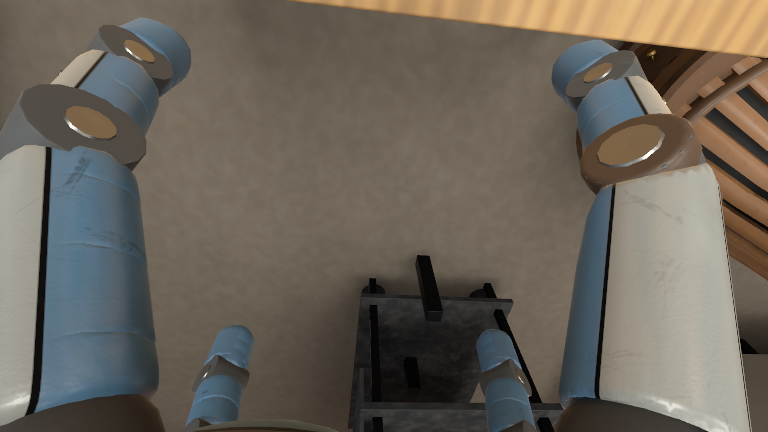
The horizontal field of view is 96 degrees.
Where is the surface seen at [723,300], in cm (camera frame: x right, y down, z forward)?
(5.3, 1.3, 5.4)

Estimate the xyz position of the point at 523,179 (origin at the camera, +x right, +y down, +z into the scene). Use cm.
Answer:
(47.5, -12.4, 118.3)

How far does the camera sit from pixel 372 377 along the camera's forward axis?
3.414 ft

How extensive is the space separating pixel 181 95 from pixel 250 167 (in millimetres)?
268

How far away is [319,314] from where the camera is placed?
1500 mm

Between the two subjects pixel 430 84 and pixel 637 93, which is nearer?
pixel 637 93

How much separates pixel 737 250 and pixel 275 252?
51.98 inches

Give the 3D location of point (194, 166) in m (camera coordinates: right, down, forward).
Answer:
(-0.598, -0.156, 1.096)

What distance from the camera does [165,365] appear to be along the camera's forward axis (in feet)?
5.374

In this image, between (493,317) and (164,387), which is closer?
(493,317)

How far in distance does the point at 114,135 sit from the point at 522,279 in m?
1.538

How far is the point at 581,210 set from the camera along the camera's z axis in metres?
1.267

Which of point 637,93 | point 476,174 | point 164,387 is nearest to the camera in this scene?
point 637,93

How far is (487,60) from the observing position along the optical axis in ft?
3.175

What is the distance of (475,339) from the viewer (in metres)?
1.423

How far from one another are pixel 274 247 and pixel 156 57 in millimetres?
1241

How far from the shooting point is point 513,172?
1.166 meters

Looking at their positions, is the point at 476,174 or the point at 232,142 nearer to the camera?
the point at 232,142

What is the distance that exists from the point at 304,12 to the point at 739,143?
1037 millimetres

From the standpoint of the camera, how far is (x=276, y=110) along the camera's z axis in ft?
3.325

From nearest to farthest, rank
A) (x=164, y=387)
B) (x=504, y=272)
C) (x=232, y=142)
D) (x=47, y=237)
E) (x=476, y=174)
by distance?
(x=47, y=237) < (x=232, y=142) < (x=476, y=174) < (x=504, y=272) < (x=164, y=387)

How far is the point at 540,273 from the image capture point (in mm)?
1432

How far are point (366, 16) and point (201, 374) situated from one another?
93.2cm
